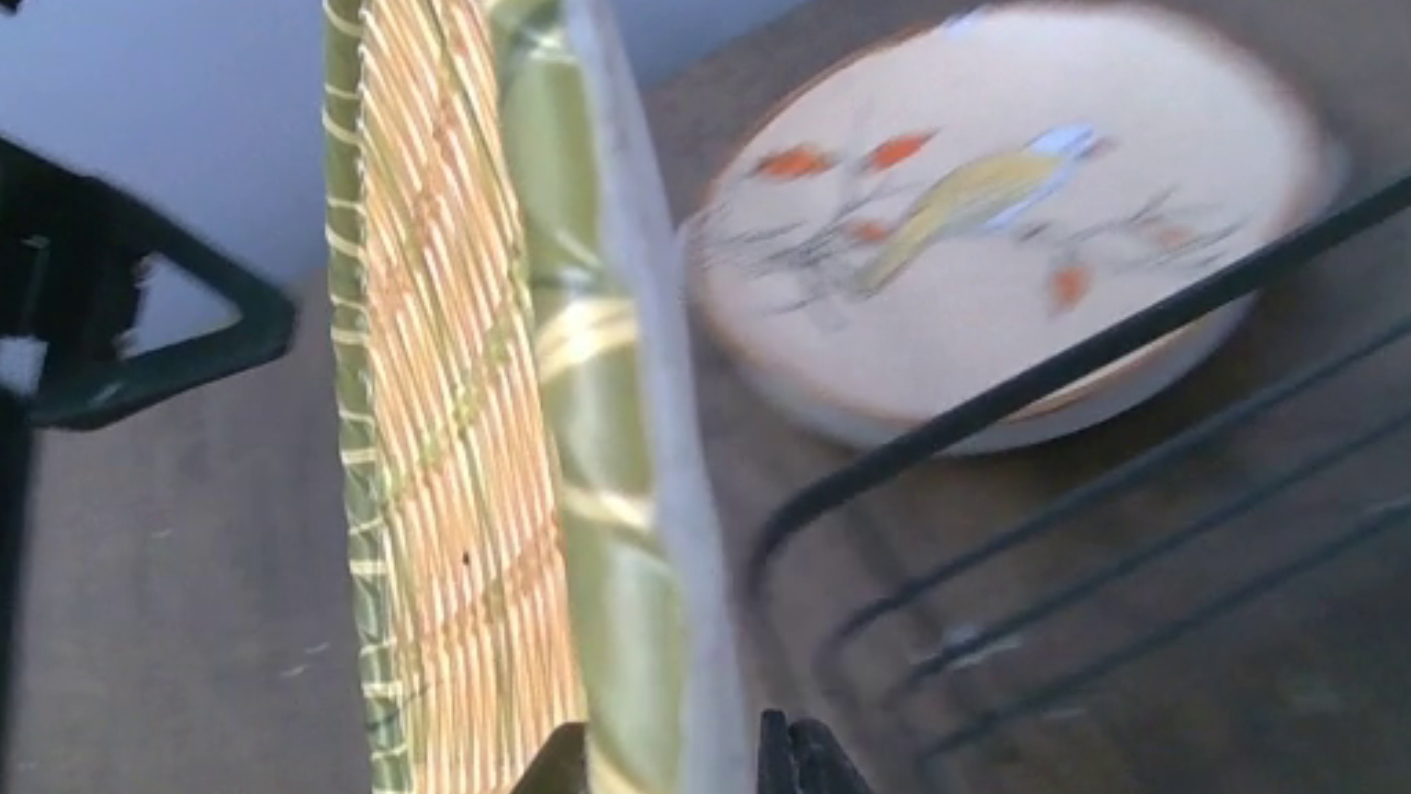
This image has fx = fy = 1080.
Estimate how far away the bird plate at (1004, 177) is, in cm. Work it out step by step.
Real size ≈ 19.9 cm
Edge pixels: (712, 332), (1245, 53)
Size in pixels = sqrt((1245 - 712)^2 + (332 - 53)^2) = 602 px
Depth = focal length * real size / size in pixels = 1080 * 19.9 / 602 = 35.7 cm
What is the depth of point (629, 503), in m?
0.06
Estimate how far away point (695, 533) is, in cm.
6.2
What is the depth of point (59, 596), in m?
0.46
